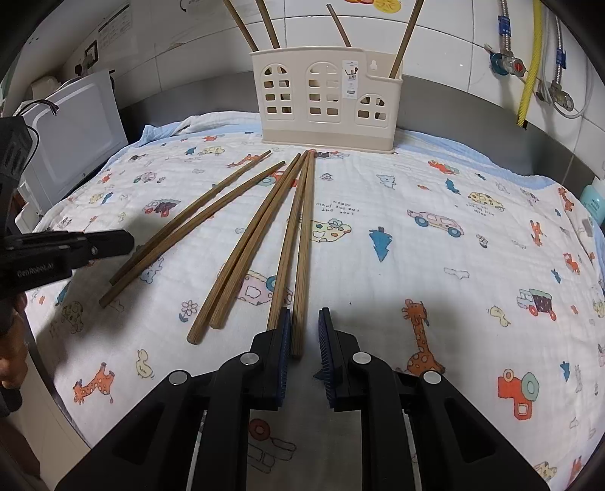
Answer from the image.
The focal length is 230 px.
| lens-to-point at <254, 361> distance | 76 mm. |
| measured depth of the point at <413, 241> | 165 mm. |
| camera-to-point at <382, 87> distance | 212 mm. |
